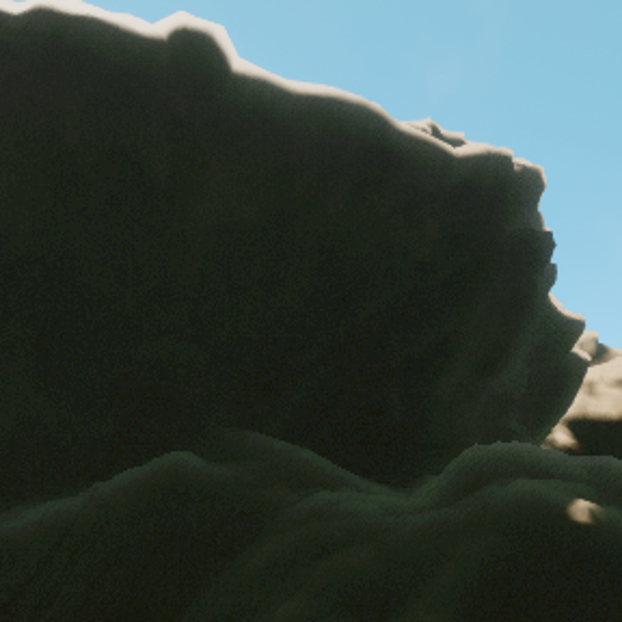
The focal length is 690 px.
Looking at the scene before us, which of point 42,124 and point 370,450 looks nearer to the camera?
point 370,450

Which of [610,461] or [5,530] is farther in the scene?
[5,530]

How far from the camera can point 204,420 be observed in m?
27.1

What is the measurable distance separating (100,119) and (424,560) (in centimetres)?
2283

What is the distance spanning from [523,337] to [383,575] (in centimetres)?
2644

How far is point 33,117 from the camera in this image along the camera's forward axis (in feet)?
99.7

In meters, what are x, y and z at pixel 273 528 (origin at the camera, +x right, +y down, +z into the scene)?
(-1.00, 6.17, 19.48)

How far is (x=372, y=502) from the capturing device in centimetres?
2027

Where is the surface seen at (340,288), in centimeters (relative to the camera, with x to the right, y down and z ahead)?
(147, -85, 3088)

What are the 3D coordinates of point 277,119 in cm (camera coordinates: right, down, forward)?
(-109, -819, 3323)

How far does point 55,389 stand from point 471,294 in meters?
18.1

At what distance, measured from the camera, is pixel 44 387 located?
27.7 meters

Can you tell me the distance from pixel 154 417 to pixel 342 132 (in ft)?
49.6

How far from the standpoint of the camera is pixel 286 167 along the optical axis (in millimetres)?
32795

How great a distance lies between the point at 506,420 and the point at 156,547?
87.1ft

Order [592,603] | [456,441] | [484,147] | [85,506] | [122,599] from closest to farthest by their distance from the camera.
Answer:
[592,603] < [122,599] < [85,506] < [456,441] < [484,147]

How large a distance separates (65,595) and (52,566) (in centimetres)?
163

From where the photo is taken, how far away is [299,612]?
47.1ft

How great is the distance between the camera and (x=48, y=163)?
29445 millimetres

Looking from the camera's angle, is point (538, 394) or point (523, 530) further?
point (538, 394)

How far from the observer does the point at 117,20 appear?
32.6 metres

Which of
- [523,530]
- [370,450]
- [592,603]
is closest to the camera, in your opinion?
[592,603]

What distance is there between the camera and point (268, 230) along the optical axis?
31935mm
